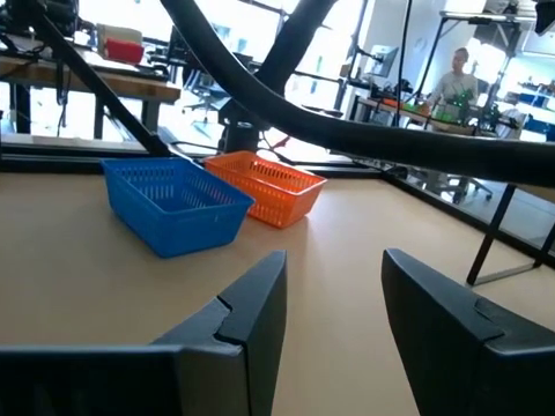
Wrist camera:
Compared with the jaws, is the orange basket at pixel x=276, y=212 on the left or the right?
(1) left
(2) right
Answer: 1
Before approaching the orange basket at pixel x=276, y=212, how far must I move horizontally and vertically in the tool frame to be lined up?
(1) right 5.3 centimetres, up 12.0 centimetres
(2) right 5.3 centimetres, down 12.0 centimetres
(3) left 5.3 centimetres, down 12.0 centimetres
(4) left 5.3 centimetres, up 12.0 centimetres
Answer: 3
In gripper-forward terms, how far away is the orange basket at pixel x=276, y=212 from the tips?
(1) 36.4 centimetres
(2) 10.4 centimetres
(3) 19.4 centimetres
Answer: 1
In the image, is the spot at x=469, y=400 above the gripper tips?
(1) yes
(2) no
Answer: 2
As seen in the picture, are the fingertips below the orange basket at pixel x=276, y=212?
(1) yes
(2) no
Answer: 1
